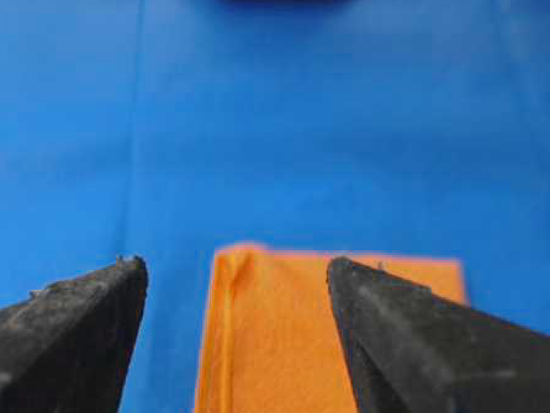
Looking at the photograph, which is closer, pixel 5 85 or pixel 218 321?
pixel 218 321

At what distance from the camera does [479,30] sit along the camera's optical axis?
2.199 feet

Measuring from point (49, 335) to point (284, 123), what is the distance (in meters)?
0.49

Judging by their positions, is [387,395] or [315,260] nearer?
[387,395]

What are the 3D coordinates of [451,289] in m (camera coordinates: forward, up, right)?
(0.484, -0.050, 0.106)

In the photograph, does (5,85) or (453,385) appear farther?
(5,85)

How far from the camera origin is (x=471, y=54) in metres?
0.65

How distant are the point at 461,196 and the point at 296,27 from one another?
8.34 inches

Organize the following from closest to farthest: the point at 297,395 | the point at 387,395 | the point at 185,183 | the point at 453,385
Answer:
the point at 453,385
the point at 387,395
the point at 297,395
the point at 185,183

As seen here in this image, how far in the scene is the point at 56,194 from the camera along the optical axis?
53.2 cm

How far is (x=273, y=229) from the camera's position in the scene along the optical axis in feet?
1.71

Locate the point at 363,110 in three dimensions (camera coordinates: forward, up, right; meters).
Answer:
(0.601, 0.071, 0.065)

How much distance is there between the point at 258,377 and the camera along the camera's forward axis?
0.43 meters

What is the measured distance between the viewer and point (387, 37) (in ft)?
2.16

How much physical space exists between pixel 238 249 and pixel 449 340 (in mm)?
384

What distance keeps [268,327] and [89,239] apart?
0.440 feet

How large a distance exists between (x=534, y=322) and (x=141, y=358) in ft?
0.77

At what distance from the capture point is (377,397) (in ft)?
0.41

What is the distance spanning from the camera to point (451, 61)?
0.64 metres

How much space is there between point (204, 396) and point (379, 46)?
344 millimetres

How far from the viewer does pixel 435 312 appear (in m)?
0.11

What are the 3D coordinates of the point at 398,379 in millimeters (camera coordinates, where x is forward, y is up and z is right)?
(107, -23, 17)

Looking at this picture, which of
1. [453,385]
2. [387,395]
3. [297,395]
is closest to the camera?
[453,385]
